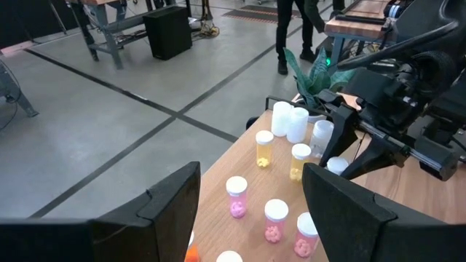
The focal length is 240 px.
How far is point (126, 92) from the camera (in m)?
2.679
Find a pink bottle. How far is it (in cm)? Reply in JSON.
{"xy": [275, 206], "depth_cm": 27.0}
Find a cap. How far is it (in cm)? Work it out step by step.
Position in the image: (306, 226)
Edges: (300, 214), (310, 236)
Apparent span = √((310 - 300)² + (236 - 214)²) = 24 px
True span ≈ 2.5 cm
Depth = focal length · true span / apparent span = 240 · 2.5 / 24 = 25.0 cm
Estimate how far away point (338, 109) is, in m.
0.345
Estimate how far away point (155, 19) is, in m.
3.022
